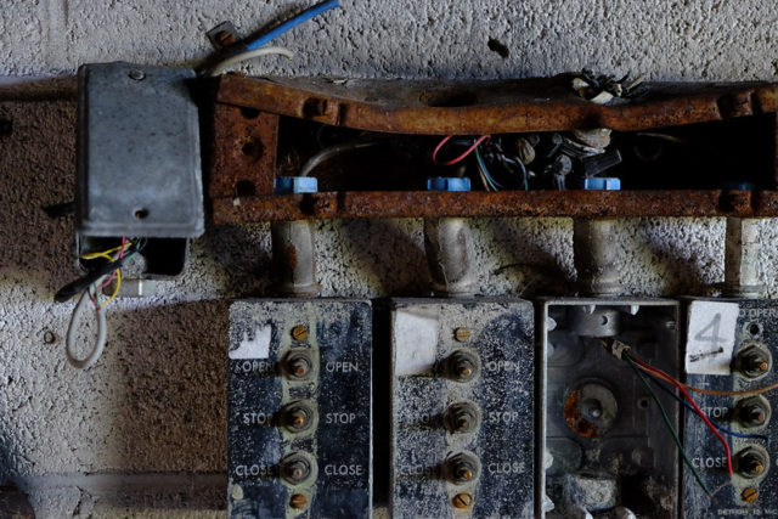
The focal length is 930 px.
Find the distance between the red wire seen at (693, 405) and the camera. Reply in plain English.
Answer:
Roughly 73.1 cm from the viewpoint.
Distance of the rusty metal plate seen at (242, 152) from the lens? Reply in plain English.
Answer:
Roughly 70.6 cm from the viewpoint.
what depth is the gray metal electrical box seen at (137, 152) at
Reply in plain English.
Answer:
It's 68.9 cm away.
